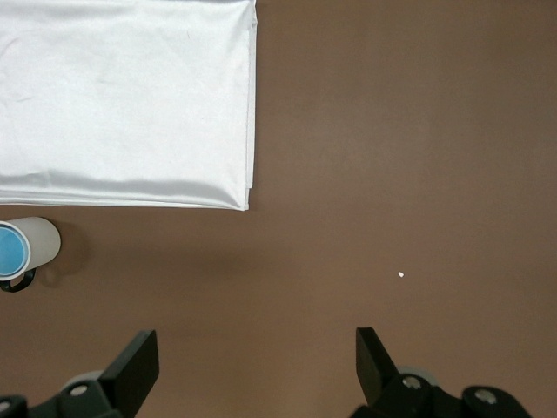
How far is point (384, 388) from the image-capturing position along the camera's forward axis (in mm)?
110

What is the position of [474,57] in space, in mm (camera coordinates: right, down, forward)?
(332, -261, 571)

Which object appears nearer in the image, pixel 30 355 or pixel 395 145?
pixel 395 145

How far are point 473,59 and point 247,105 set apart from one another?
39.5 cm

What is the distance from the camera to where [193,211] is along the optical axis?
60.1cm

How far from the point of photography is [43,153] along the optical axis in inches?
23.06

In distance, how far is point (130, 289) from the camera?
617 mm

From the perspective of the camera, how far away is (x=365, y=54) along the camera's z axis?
57.1 centimetres

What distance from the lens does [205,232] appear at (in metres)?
0.605

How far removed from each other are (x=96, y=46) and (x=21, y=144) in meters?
0.217

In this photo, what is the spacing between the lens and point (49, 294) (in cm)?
61.9

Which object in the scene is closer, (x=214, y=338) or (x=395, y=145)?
(x=395, y=145)

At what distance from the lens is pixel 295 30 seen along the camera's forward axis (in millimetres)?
567

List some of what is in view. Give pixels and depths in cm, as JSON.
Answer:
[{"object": "mug", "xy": [42, 240], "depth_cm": 55.5}, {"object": "blue cup", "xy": [10, 251], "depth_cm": 52.2}]

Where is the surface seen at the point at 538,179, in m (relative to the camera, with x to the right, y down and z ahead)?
(0.459, -0.054, 0.593)

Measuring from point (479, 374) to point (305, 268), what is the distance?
1.281 feet

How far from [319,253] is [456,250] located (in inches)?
9.78

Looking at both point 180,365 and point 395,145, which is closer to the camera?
point 395,145
